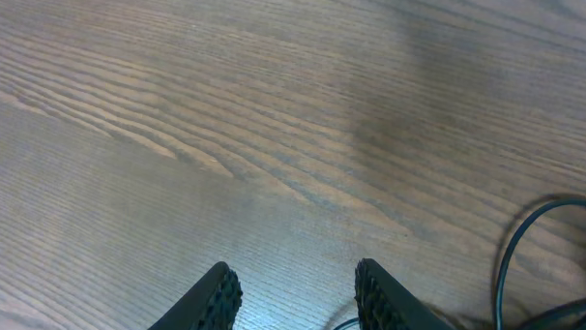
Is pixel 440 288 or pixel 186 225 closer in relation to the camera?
pixel 440 288

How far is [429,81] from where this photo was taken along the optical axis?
0.277 meters

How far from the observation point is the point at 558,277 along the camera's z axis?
233 millimetres

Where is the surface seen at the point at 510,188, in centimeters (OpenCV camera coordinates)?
(17.5, 1.9, 25.0)

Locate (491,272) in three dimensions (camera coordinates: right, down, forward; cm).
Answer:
(15.4, 8.3, 24.0)

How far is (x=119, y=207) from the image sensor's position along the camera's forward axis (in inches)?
11.72

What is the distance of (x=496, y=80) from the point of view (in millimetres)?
268

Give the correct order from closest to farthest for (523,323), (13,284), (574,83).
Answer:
1. (523,323)
2. (574,83)
3. (13,284)

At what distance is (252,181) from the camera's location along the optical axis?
0.928 feet

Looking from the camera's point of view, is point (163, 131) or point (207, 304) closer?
point (207, 304)

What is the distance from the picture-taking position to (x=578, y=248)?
235 mm

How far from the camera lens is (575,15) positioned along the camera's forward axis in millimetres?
269

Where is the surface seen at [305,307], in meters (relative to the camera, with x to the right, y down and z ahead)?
(0.010, 0.117, 0.256)

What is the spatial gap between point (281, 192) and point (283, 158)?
0.030m

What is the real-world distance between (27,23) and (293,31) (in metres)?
0.311

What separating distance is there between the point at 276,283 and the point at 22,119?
0.321 m

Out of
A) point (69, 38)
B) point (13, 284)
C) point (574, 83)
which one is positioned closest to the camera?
point (574, 83)

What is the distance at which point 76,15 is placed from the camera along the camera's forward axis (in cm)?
35.1

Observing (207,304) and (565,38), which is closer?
(207,304)

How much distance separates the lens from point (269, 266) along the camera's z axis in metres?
0.267

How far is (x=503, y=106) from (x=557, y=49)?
6.8 centimetres

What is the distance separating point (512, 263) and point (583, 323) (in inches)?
2.31

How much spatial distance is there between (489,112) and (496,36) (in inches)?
2.81
